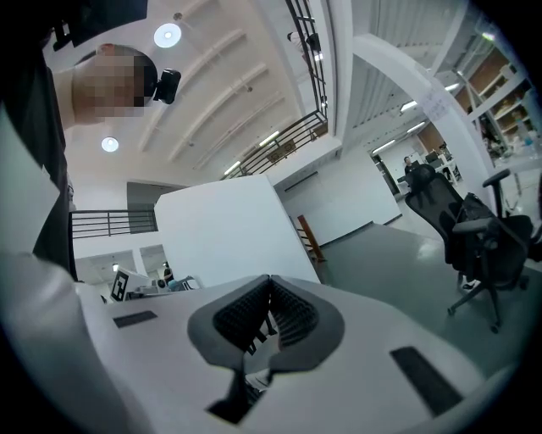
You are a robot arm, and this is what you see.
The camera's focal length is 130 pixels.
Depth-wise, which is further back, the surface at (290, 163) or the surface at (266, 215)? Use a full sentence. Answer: Checking the surface at (290, 163) against the surface at (266, 215), the farther from the camera turns out to be the surface at (290, 163).
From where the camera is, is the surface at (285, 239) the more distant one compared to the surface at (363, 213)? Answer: No
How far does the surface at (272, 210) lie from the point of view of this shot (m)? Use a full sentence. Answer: Relative to the camera, the surface at (272, 210) sits at a depth of 1.8 meters.
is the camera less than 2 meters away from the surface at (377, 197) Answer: No
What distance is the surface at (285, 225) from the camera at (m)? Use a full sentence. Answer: The distance between the lens and the surface at (285, 225) is 1.8 meters.
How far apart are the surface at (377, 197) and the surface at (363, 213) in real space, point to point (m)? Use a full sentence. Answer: The real-world distance between the surface at (377, 197) and the surface at (363, 213) is approximately 0.7 meters.
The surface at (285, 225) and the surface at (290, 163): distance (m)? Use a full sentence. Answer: The real-world distance between the surface at (285, 225) and the surface at (290, 163) is approximately 2.1 meters.
